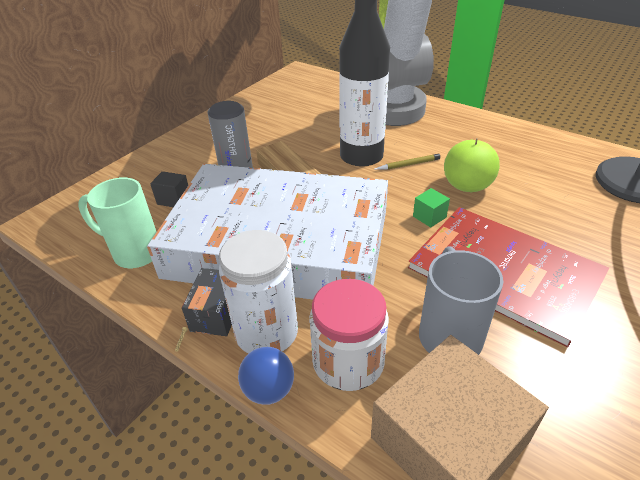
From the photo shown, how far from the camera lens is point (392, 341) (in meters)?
0.558

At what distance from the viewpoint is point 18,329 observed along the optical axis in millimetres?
1492

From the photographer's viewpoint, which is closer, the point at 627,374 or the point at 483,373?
the point at 483,373

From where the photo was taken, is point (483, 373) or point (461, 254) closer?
point (483, 373)

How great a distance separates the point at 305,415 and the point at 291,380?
0.040m

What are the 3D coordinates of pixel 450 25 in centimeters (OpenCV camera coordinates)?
(88.9, -146.1, 332.5)

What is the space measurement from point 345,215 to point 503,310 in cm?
22.5

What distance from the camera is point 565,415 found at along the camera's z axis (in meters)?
0.485

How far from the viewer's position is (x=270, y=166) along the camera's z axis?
79.6cm

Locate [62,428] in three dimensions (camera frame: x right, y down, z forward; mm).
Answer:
(-658, 482, 1248)

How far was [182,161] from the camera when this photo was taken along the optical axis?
0.856 meters

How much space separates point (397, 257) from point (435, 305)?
0.560 feet

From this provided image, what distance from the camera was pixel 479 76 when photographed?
222.1 cm

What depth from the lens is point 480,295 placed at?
0.540 m

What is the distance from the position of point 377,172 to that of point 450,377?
0.436m

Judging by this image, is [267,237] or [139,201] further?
[139,201]

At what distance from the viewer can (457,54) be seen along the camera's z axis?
87.54 inches
